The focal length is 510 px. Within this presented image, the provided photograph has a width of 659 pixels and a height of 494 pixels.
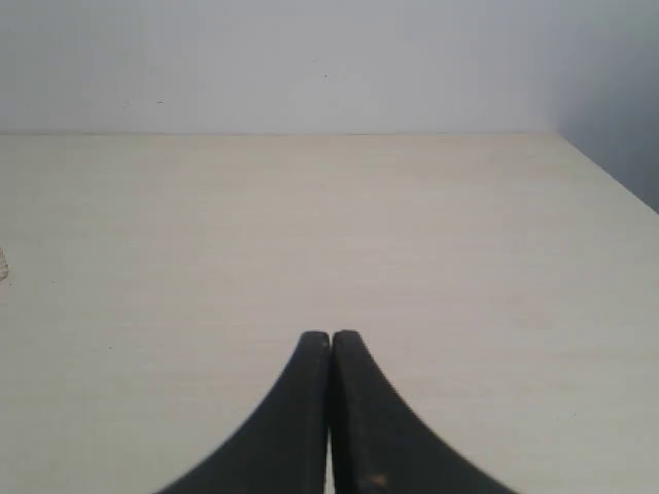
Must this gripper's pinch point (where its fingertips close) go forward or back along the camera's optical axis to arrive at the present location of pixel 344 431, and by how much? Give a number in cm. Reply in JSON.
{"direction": "back", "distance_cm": 3.6}

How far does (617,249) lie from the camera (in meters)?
0.505

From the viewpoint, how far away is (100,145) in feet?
2.067

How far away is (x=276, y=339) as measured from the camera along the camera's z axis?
375 mm

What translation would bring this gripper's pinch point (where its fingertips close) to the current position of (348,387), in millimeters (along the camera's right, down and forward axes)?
(2, -5, -30)

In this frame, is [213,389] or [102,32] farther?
[102,32]

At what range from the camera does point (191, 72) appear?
25.08 inches

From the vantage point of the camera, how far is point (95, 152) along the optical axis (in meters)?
0.613

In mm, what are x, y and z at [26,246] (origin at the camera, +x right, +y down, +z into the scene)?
(-264, 17, 448)

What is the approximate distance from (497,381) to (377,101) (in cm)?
43.4

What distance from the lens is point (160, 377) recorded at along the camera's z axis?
0.340 m

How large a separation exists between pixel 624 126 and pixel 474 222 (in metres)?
0.384

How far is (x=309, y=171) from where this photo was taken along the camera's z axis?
1.994 ft

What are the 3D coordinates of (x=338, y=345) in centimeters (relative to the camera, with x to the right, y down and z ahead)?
(0.2, 2.5, 10.7)

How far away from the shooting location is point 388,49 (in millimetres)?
643

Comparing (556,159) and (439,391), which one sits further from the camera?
(556,159)

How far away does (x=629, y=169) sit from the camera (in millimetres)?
793

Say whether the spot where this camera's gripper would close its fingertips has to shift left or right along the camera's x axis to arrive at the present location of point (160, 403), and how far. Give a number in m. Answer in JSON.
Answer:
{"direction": "left", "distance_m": 0.107}

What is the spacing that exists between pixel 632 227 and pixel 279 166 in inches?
15.53

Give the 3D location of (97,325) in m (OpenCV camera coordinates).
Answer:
(-0.169, 0.072, 0.376)

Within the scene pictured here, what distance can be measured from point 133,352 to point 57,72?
428 millimetres

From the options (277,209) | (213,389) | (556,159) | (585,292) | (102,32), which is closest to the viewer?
(213,389)

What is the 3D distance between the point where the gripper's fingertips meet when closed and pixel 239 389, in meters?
0.235

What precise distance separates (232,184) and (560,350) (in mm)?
364

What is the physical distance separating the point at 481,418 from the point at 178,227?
0.315 metres

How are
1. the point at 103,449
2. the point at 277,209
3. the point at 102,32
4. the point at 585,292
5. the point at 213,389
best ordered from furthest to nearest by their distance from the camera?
1. the point at 102,32
2. the point at 277,209
3. the point at 585,292
4. the point at 213,389
5. the point at 103,449

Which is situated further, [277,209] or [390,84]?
[390,84]
